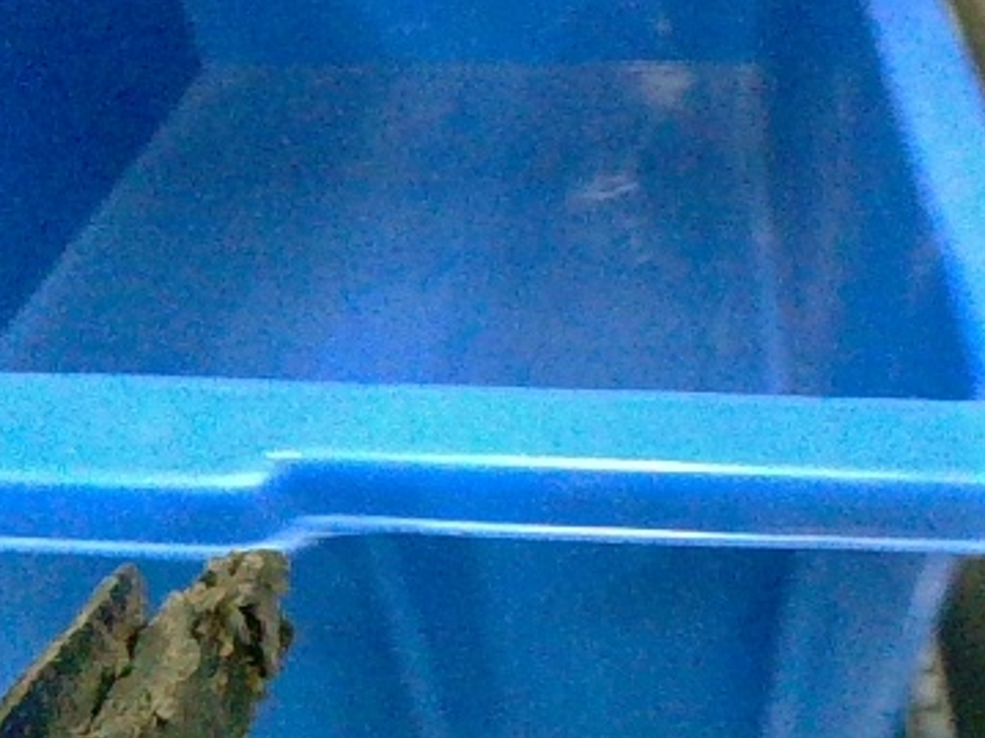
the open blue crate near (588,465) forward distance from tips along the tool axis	1.7 inches
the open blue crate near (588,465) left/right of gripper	Left
